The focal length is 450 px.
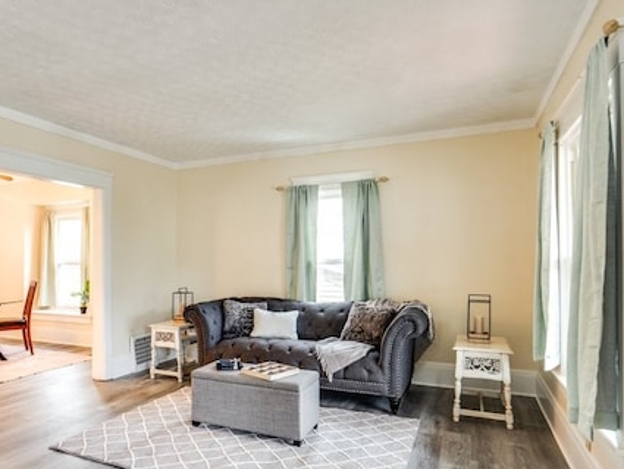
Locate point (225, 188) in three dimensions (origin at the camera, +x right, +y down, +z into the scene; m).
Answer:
(-1.12, -0.58, 5.61)

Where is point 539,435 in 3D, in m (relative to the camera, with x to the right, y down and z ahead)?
(1.63, 1.47, 3.41)

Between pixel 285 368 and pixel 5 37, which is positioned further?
pixel 285 368

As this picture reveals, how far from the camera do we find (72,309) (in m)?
6.71

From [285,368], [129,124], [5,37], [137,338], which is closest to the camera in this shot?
[5,37]

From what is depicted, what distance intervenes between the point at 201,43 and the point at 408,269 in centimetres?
311

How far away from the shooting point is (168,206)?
5657 mm

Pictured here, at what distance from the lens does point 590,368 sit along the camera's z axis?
6.34 ft

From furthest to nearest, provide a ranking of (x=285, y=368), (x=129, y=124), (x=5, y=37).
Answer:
(x=129, y=124) > (x=285, y=368) > (x=5, y=37)

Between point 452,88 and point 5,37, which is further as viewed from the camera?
point 452,88

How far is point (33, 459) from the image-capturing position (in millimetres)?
2639

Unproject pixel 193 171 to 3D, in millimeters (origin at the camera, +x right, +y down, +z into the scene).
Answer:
(-1584, -829, 5766)

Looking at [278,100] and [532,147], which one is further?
[532,147]

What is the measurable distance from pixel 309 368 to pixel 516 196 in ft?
8.42

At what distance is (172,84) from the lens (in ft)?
10.7

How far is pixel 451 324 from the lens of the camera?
4.68 m

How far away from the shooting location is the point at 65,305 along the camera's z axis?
683 cm

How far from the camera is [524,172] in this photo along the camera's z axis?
4543 millimetres

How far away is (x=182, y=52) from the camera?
2.79 m

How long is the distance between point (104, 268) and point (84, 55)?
8.26 ft

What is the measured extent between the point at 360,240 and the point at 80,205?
15.1ft

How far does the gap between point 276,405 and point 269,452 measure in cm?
31

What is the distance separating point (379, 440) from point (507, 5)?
2.78 meters
